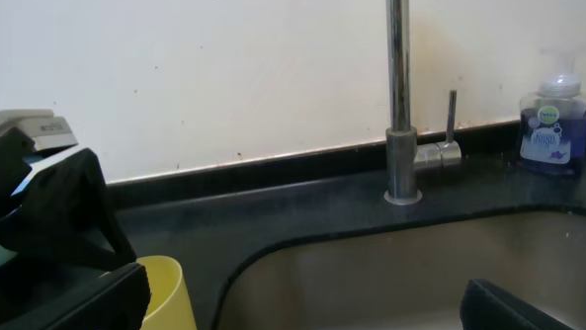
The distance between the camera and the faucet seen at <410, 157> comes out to 392mm.
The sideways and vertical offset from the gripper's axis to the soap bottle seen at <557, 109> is 304mm to the right and 39mm down.
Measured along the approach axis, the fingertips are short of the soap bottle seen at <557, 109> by 322mm.
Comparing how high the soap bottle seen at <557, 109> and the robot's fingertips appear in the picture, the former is higher.
